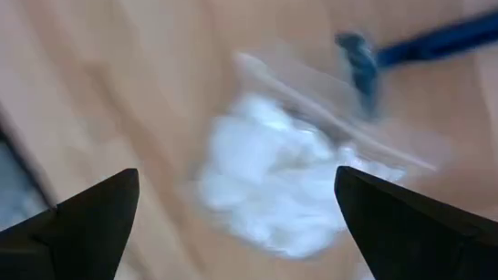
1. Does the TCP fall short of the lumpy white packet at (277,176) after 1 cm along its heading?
Yes
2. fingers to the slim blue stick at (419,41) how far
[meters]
0.09 m
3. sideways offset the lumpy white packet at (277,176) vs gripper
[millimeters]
Right: 17 mm
